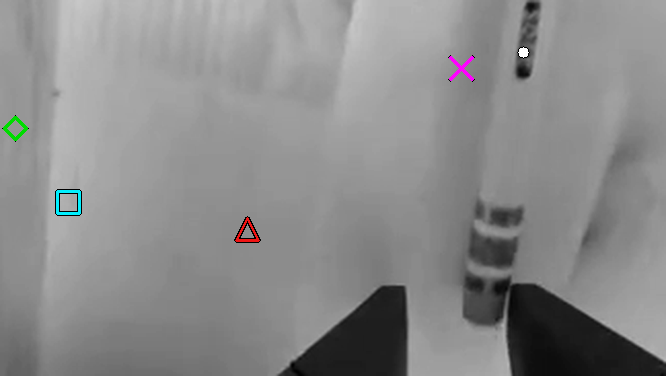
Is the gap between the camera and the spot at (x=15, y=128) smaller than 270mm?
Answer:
yes
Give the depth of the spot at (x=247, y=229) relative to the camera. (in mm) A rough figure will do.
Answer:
113mm
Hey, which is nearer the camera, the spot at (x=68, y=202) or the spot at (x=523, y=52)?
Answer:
the spot at (x=523, y=52)
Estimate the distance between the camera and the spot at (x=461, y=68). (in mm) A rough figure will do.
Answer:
100mm
